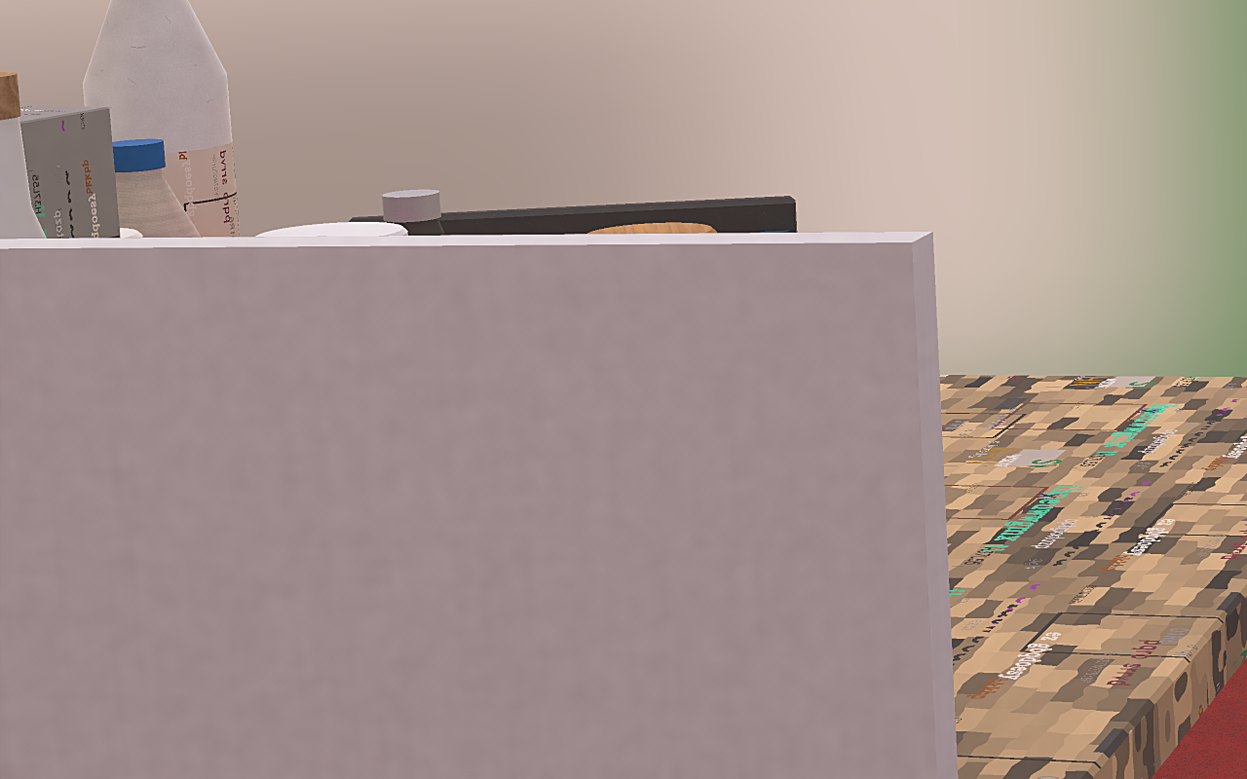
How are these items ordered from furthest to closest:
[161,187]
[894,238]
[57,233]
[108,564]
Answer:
[161,187]
[57,233]
[108,564]
[894,238]

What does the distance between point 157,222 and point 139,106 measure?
0.374 feet

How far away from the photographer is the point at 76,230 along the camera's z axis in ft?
5.19

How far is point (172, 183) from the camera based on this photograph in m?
1.88

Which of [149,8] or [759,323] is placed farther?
[149,8]

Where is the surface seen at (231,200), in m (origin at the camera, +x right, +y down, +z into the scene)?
(-0.208, -0.100, 1.911)

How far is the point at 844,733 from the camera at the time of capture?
1.00 m

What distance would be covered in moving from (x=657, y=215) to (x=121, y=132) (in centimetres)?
149.4

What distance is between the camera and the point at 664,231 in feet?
5.07

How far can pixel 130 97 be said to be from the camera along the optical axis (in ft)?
6.15

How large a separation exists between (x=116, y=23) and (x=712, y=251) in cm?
95.2

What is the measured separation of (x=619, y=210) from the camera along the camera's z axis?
10.983 ft

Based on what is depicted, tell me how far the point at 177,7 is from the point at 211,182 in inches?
3.67

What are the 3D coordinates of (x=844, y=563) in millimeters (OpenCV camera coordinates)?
(61, 48, 995)

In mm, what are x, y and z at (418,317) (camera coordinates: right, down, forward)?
(-58, -20, 1028)

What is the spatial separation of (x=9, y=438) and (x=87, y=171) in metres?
0.52

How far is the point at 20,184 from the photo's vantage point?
1.44 meters

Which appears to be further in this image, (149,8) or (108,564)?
(149,8)

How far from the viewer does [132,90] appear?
6.148 ft

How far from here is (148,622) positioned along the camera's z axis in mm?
1079

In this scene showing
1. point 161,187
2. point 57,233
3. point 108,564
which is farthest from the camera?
point 161,187

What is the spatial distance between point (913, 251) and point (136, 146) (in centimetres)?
87.5
